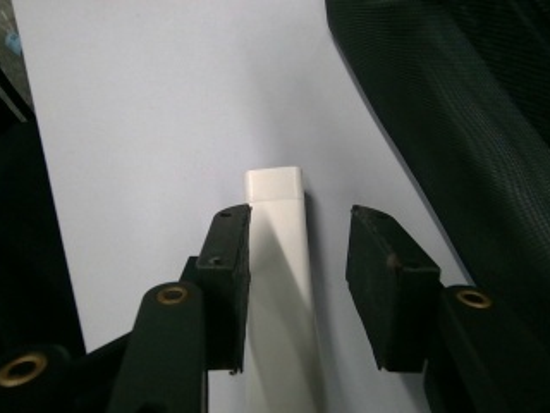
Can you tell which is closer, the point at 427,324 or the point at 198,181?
the point at 427,324

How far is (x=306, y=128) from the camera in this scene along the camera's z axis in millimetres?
150

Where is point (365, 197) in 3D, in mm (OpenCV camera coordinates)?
(33, -3, 140)

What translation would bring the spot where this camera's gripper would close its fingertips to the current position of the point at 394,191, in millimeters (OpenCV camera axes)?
(39, -14, 27)

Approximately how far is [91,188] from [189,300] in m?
0.10

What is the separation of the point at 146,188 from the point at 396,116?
0.10 metres

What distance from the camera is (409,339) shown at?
7.6 centimetres

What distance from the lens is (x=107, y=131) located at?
15.6 cm

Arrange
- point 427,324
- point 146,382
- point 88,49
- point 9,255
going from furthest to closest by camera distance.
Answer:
point 9,255, point 88,49, point 427,324, point 146,382

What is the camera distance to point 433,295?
7.3 cm

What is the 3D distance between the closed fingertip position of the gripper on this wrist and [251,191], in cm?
2.0

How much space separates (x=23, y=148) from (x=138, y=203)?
0.17m

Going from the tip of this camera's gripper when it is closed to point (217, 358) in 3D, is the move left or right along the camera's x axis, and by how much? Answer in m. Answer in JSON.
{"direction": "left", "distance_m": 0.017}

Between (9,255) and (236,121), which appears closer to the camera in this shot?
(236,121)

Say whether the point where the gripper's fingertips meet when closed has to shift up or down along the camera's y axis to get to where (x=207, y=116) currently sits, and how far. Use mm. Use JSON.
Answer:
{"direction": "up", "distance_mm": 46}

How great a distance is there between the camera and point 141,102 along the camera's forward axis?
0.16m

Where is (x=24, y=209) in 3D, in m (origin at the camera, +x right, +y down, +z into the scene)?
(-0.165, 0.002, 0.239)

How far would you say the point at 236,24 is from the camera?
6.67 inches

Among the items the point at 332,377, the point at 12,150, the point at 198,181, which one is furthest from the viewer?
the point at 12,150

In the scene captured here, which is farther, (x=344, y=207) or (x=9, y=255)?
(x=9, y=255)

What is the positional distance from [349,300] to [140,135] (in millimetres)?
106

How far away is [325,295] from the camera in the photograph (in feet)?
0.43

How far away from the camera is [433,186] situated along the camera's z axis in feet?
0.44

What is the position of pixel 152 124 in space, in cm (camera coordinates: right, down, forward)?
(-5.2, -3.5, 15.6)

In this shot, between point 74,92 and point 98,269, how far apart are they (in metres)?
0.08

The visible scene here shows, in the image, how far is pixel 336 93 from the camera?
0.15 meters
